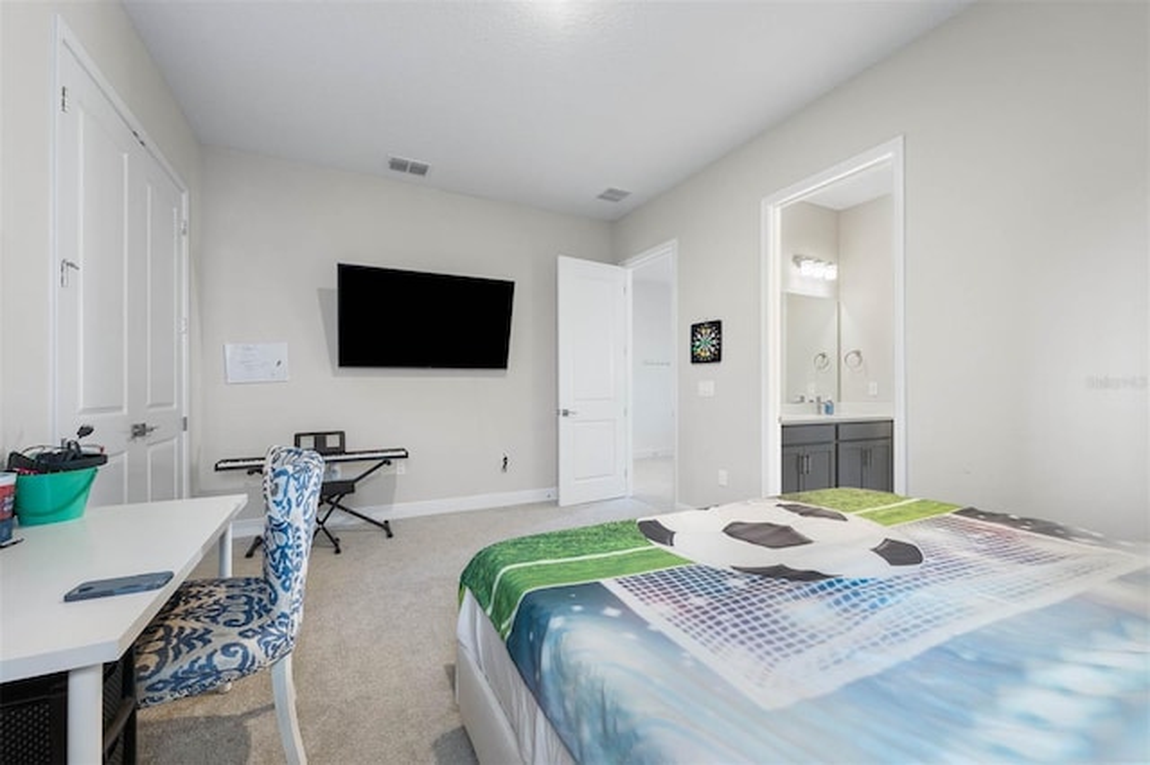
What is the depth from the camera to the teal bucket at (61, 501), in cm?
125.6
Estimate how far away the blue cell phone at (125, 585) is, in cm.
86.0
